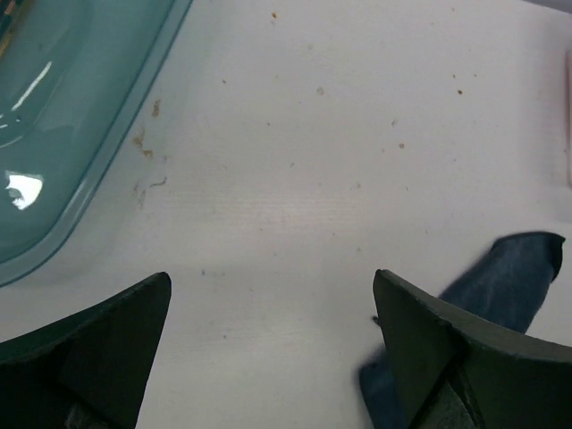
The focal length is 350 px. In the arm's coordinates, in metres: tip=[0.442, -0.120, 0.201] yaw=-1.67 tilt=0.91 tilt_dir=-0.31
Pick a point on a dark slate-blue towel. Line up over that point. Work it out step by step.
Dark slate-blue towel: at (503, 290)
Where the gripper would land: (229, 251)
Error right in the picture ≈ 0.320 m
Error up in the picture ≈ -0.050 m
Picture right, in the arm's axes = (cos(yaw), sin(yaw)) = (cos(-1.67), sin(-1.67)) = (-0.099, -0.995)
Picture up, in the arm's axes = (-sin(yaw), cos(yaw)) = (0.995, -0.099)
Move = error right × picture right + error up × picture up = 0.320 × (-0.099, -0.995) + (-0.050) × (0.995, -0.099) = (-0.081, -0.313) m
Goal = tip + move = (0.442, -0.120) + (-0.081, -0.313) = (0.361, -0.433) m
Distance to move = √((-0.081)² + (-0.313)²) = 0.323 m
Lined up before the move (within 0.02 m)? 0.323 ≥ 0.02, so no
